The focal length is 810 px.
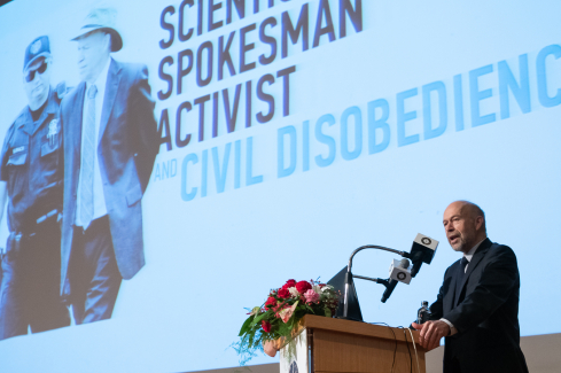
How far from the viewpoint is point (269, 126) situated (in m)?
4.00

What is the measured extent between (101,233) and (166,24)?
4.13ft

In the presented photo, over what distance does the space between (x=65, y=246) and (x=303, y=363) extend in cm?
274

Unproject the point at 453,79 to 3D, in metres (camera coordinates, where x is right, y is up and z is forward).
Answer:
(0.72, 0.45, 3.45)

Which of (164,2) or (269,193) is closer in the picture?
(269,193)

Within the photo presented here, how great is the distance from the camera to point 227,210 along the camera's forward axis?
408cm

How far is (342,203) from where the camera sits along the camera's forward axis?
366 cm

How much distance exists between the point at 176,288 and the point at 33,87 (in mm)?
1935

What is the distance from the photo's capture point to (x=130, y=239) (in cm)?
442

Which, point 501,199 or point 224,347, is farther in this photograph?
point 224,347

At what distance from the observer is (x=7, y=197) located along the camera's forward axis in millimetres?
5228

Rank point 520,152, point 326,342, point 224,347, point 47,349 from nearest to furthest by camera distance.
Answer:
point 326,342, point 520,152, point 224,347, point 47,349

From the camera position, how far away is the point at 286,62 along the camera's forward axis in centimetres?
402

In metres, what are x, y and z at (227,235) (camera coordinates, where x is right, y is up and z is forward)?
(-0.26, -0.25, 4.04)

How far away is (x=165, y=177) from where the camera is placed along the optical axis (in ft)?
14.4

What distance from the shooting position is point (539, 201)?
3102 millimetres

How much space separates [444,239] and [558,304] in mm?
514

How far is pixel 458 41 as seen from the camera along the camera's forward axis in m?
3.48

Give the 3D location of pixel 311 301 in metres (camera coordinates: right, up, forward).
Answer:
(0.09, -0.35, 2.49)

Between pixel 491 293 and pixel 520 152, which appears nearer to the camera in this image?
pixel 491 293

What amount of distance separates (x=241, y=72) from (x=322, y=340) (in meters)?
2.12

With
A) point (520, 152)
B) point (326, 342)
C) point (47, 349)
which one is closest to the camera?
point (326, 342)

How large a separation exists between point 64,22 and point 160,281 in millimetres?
2013
